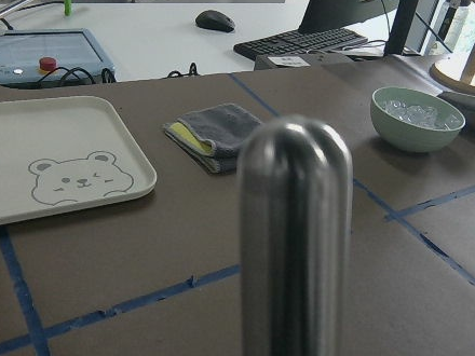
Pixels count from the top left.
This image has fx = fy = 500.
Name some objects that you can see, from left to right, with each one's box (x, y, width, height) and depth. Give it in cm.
1. gray cloth: [163, 104, 98, 69]; 65.8 cm
2. black computer mouse: [195, 10, 40, 22]; 134.1 cm
3. black keyboard: [233, 28, 135, 32]; 131.8 cm
4. light green bowl: [370, 86, 95, 66]; 68.3 cm

